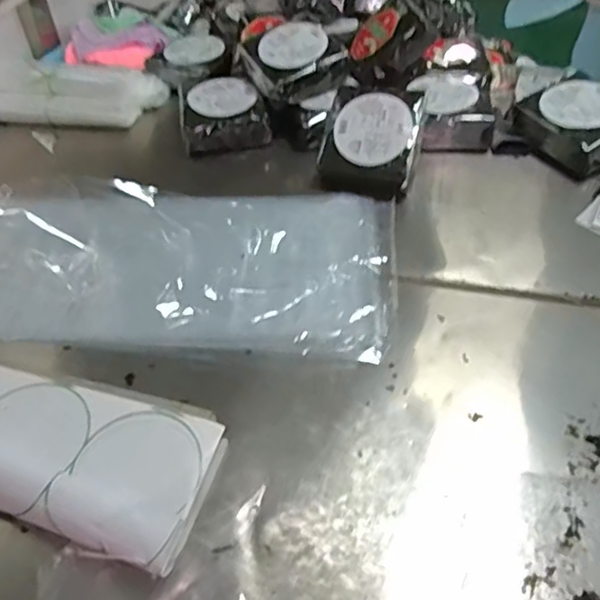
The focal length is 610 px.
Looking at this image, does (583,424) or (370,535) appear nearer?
(370,535)

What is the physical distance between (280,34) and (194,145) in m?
0.315

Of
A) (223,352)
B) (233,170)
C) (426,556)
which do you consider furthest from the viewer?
(233,170)

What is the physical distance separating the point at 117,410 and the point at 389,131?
0.699 m

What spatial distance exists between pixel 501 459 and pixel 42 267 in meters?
0.791

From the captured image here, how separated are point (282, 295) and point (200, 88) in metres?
0.586

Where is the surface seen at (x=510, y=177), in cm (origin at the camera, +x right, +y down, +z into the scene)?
(42.3, -24.8, 121.7)

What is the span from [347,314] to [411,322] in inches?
3.97

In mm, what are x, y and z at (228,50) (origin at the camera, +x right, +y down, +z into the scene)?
(-178, -620, 1471)

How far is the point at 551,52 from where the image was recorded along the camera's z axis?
2.475 metres

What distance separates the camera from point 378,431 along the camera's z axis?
85.2 centimetres

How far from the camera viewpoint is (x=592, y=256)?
42.07 inches

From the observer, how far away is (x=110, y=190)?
117.3cm

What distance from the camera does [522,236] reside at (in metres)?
1.084

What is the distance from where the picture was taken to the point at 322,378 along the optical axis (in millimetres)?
915

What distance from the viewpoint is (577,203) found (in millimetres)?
1148

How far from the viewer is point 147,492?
769 millimetres

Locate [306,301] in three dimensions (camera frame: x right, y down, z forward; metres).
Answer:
(0.011, 0.001, 1.013)

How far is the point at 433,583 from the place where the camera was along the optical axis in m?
0.737

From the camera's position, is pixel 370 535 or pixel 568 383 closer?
pixel 370 535

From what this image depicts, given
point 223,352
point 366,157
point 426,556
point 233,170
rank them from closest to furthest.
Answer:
1. point 426,556
2. point 223,352
3. point 366,157
4. point 233,170

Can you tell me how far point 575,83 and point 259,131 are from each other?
26.61 inches
